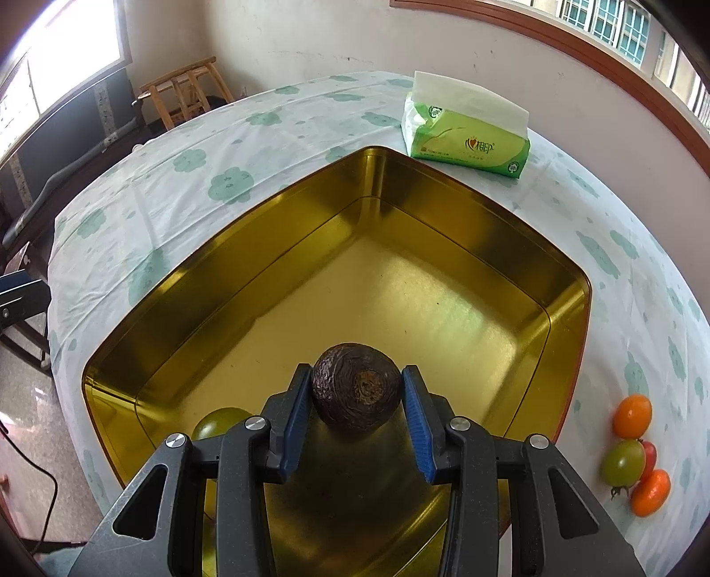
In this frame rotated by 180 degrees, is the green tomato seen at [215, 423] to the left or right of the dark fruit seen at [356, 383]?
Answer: Right.
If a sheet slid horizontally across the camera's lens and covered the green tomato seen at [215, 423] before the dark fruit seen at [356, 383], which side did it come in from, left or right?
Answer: Left.
